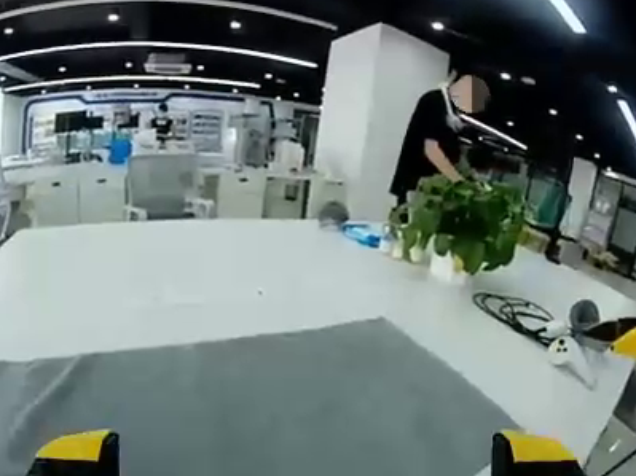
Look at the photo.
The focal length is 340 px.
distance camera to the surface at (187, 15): 365.6 cm
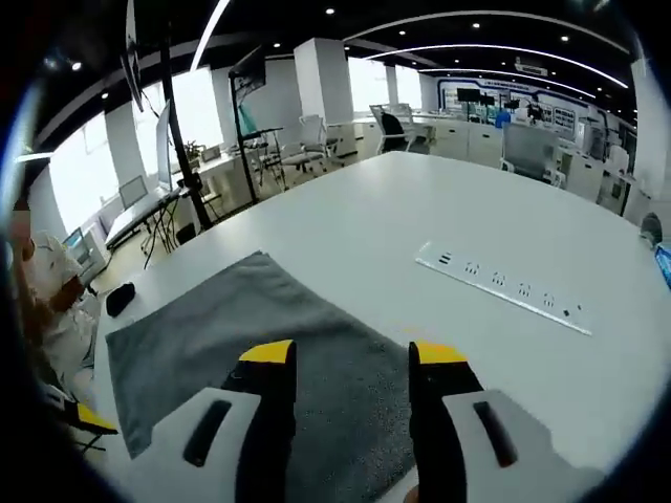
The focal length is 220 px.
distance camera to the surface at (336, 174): 68.4 cm
